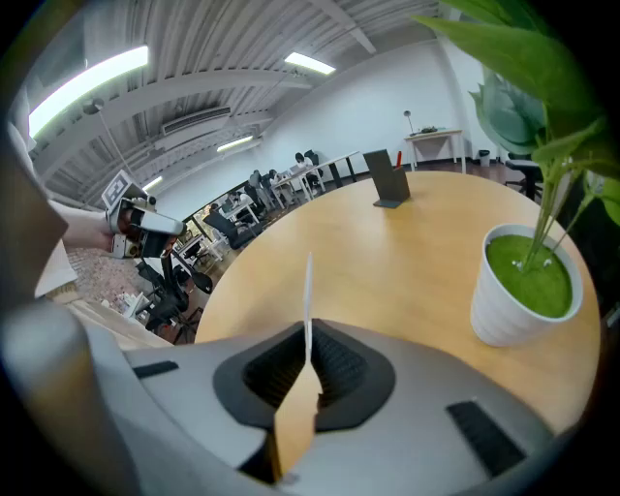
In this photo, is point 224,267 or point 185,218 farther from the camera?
point 185,218

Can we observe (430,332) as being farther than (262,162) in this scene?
No

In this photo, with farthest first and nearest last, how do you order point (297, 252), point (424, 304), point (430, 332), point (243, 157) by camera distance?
point (243, 157), point (297, 252), point (424, 304), point (430, 332)

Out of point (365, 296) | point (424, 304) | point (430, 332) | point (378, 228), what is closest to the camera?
point (430, 332)

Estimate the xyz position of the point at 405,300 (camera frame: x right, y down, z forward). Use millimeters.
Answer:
(133, 77, 175)

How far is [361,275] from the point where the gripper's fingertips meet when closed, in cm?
17.2

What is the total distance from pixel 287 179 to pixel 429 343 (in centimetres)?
370.3

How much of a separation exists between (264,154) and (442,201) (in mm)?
6134

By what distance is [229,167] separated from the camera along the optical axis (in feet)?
14.94

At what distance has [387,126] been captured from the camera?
8.147ft

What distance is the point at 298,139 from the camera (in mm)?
3872

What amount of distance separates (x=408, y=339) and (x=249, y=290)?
0.36 metres

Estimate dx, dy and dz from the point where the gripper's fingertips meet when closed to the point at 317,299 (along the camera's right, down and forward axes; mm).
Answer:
(20, 43, 142)

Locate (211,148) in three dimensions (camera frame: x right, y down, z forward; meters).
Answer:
(-3.240, -3.213, 3.751)

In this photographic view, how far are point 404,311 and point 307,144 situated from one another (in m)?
4.83

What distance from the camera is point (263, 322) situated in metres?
0.26

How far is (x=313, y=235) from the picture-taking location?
44.8cm

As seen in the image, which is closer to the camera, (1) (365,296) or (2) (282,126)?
(1) (365,296)

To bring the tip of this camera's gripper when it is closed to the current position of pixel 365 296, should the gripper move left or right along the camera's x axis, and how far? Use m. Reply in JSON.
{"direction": "right", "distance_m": 0.094}

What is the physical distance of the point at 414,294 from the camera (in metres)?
0.18

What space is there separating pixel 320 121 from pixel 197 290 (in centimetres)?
498.8

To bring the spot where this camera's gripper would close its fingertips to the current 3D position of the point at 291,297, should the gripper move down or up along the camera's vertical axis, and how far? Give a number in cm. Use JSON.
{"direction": "down", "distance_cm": 5.1}

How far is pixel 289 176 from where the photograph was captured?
3.67 metres

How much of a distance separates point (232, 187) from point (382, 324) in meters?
5.95

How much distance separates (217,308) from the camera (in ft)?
1.17

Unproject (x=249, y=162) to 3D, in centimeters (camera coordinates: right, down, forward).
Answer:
(-238.1, -330.3, 506.4)

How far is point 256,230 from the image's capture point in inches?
81.74
